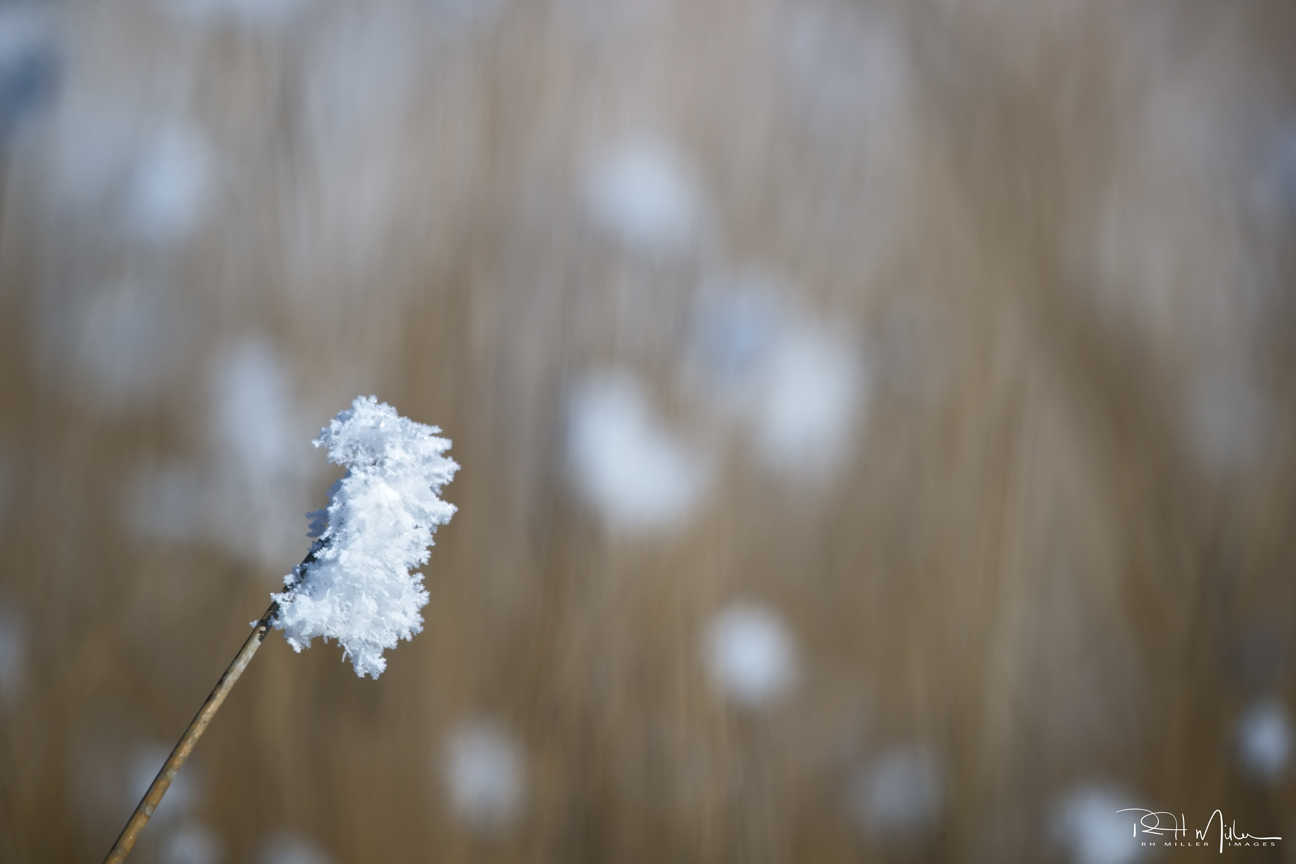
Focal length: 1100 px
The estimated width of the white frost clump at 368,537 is 1.9 cm.
